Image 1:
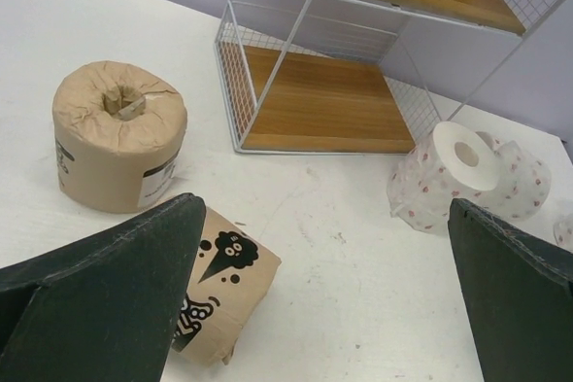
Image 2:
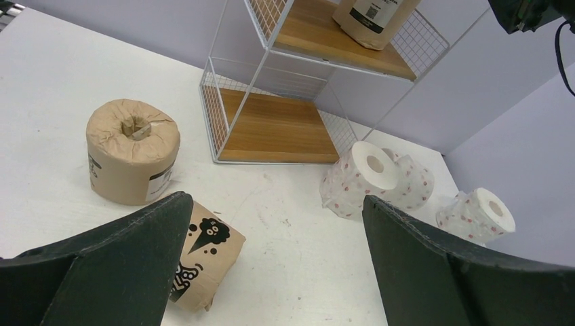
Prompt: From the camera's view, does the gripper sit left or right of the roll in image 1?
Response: Right

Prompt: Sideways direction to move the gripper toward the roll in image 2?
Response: Left

